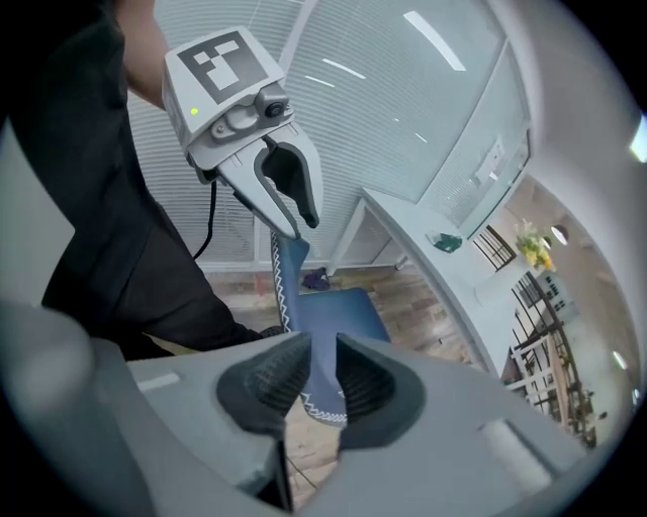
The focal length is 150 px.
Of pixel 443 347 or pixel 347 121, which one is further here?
pixel 443 347

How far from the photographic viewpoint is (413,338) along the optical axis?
3.660ft

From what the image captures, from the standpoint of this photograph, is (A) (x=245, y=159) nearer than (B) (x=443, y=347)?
Yes

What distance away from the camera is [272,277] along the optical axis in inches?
44.80

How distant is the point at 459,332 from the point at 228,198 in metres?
1.13

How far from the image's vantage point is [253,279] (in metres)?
1.07

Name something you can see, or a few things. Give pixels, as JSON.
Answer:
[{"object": "backrest", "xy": [293, 282]}]

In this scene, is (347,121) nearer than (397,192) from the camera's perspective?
Yes

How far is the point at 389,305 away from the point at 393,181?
1028 millimetres

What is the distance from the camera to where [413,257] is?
0.56 metres

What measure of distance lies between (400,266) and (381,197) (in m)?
1.11

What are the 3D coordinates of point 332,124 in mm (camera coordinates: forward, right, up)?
(545, 32, 596)

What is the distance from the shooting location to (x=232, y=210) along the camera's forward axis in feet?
2.37

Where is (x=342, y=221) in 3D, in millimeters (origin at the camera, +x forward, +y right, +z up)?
(1008, 117, 252)

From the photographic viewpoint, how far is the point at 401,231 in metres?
0.59

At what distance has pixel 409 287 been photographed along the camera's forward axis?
61.41 inches

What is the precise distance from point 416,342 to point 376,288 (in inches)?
23.79

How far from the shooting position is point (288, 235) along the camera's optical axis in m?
0.15
